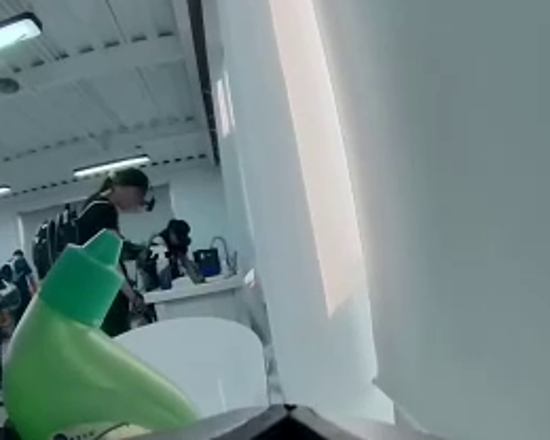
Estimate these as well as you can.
Which one is closer to the lens, the surface at (x=37, y=415) or the surface at (x=132, y=87), in this image?
a) the surface at (x=37, y=415)
b) the surface at (x=132, y=87)
Answer: a)
Quick one: depth of the surface at (x=322, y=117)?
a) 1037 mm
b) 571 mm
Answer: b)
what depth is the surface at (x=290, y=98) at
a) 575 mm
b) 321 mm
Answer: a)
I want to know how far the surface at (x=398, y=37) is from the camera.
a) 575 mm
b) 339 mm
c) 1655 mm
d) 975 mm
Answer: b)
